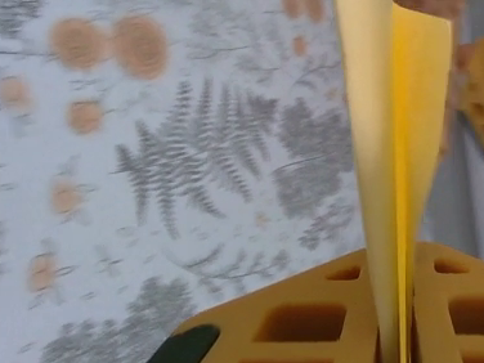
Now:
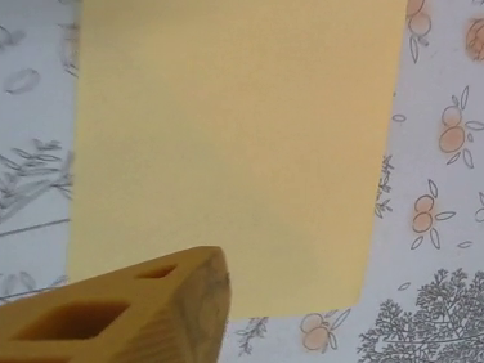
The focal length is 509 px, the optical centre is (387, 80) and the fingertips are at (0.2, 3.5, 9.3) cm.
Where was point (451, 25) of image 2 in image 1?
[53, 107]
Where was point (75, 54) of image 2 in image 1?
out of view
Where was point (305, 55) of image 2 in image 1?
out of view
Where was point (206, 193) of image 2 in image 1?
out of view
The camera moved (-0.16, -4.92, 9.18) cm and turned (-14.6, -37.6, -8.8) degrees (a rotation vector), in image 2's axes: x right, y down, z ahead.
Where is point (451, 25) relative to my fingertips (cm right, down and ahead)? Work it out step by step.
Same point in image 1: (53, 107)
Lens distortion: small
With the camera's turn undone = (53, 107) rotated by (14.6, 37.6, 8.8) degrees = (432, -42)
Disparity in y = -42 - 25 = -67 px
Pixels from centre = -42 - 80 = -122 px
Depth = (focal length × move down - pixels from centre × move ahead) / disparity = (509 × (-4.92) - (-122) × 9.18) / (-67) = (-2504.28 - (-1119.96)) / (-67) = -1384.32 / (-67) = 20.7 cm
Right of the camera = (x - centre x) × depth / focal length = (451 - 387) × 20.7 / 509 = 2.6 cm
Down from the camera = (y - centre y) × depth / focal length = (25 - 80) × 20.7 / 509 = -2.2 cm
From the fingertips = (right, down, depth) - fingertips = (2.6, -2.2, 20.7) - (0.2, 3.5, 9.3) = (2.4, -5.7, 11.4) cm
Would closing now pinch that exact spot? no
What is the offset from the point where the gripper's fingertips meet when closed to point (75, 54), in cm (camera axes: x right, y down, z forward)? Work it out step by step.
Same point in image 1: out of view, so can't triangulate
Estimated depth ≈ 14.5 cm
Right of the camera = (x - centre x) × depth / focal length = (75 - 387) × 14.5 / 509 = -8.9 cm
Down from the camera = (y - centre y) × depth / focal length = (54 - 80) × 14.5 / 509 = -0.7 cm
From the fingertips = (right, down, depth) - fingertips = (-8.9, -0.7, 14.5) - (0.2, 3.5, 9.3) = (-9.1, -4.2, 5.2) cm
Would closing now pinch that exact spot? no
